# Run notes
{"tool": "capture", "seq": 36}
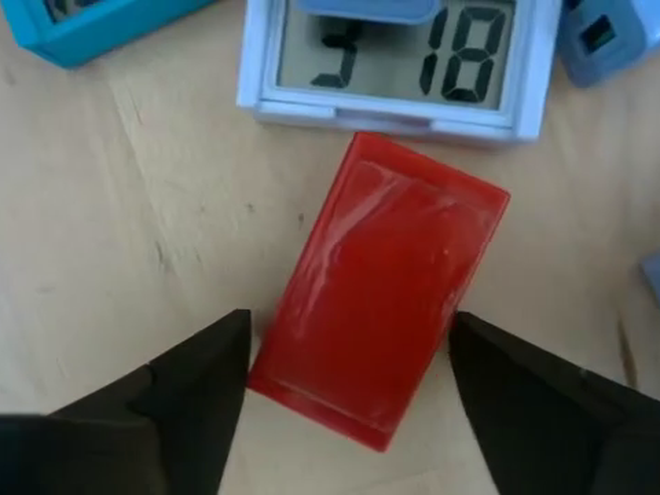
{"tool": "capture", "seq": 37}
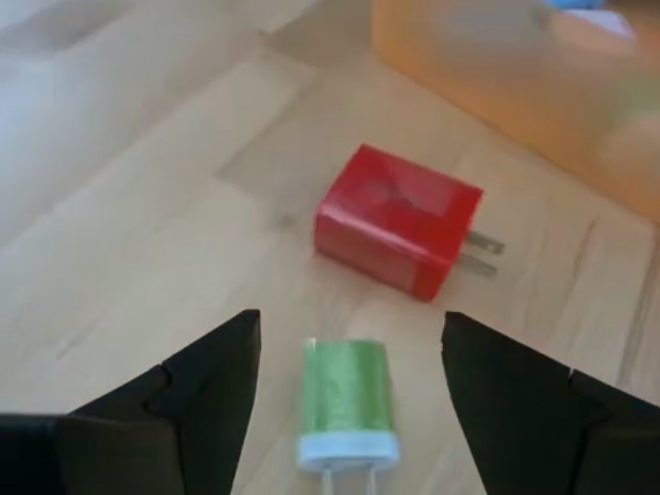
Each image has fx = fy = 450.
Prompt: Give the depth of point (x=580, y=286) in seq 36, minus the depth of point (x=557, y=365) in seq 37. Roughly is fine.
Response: 2 cm.

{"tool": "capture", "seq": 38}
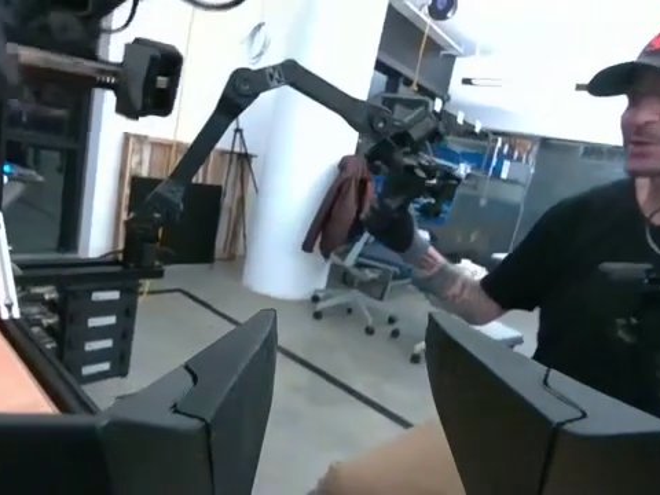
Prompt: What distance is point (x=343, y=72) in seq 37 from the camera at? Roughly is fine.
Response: About 26 cm.

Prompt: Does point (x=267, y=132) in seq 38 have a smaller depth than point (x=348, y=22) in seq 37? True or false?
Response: False.

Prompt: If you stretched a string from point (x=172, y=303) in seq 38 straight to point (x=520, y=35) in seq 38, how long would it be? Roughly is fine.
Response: About 426 cm.

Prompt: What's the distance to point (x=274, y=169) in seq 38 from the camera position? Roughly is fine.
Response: About 339 cm.

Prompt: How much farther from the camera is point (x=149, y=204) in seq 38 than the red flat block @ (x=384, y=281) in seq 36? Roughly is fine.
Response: 67 cm.

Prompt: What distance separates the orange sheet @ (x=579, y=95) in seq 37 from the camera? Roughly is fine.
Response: About 20 cm.

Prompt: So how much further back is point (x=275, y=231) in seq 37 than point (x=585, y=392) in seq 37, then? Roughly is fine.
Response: About 13 cm.

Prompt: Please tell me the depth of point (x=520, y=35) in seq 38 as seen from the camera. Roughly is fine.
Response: About 461 cm.

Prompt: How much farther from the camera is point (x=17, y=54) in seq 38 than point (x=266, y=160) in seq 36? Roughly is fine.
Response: 21 cm.

